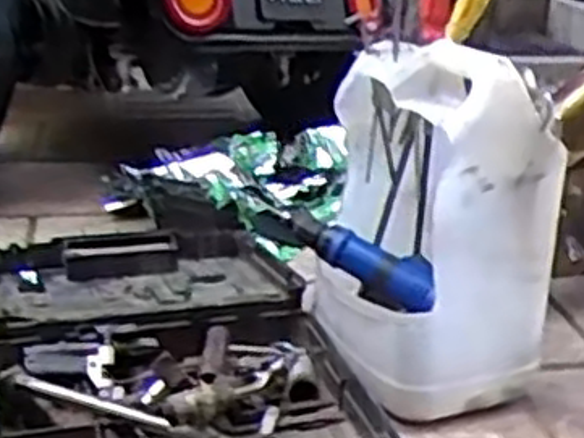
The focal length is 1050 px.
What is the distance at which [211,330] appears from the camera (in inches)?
40.42

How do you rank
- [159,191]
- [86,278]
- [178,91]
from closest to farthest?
[86,278], [159,191], [178,91]

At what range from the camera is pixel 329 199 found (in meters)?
1.48

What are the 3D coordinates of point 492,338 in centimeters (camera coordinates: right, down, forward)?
(19.1, 11.4, 99.3)

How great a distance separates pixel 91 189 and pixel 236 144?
0.684 feet

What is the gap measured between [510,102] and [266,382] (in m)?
0.34

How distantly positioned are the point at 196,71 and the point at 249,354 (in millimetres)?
593

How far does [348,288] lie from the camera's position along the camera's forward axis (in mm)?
1077

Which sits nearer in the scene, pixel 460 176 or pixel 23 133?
pixel 460 176

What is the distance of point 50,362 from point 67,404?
0.184ft

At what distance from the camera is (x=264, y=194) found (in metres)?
1.46

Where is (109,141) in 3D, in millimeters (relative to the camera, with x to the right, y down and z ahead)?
(-301, -128, 1741)

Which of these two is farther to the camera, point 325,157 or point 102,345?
point 325,157

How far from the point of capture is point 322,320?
1079 mm

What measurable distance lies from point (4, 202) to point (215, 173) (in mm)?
294

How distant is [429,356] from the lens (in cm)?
96.4

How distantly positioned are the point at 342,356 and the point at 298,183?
497mm

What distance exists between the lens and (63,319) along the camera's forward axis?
1.03 m

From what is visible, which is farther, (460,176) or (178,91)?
(178,91)

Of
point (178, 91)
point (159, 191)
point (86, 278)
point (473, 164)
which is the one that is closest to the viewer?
point (473, 164)

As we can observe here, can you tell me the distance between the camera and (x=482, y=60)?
918 millimetres

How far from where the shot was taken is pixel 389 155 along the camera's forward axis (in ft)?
3.63

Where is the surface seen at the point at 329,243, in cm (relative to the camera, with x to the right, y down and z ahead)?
(3.8, 2.5, 106.7)
